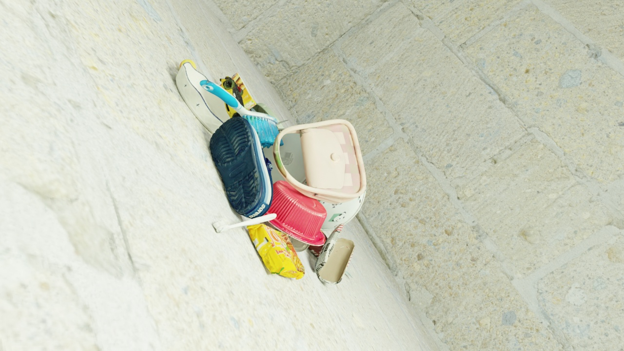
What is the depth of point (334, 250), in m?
1.071
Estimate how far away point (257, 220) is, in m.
0.746
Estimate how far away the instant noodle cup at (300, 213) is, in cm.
98.3
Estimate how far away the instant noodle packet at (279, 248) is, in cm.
82.4
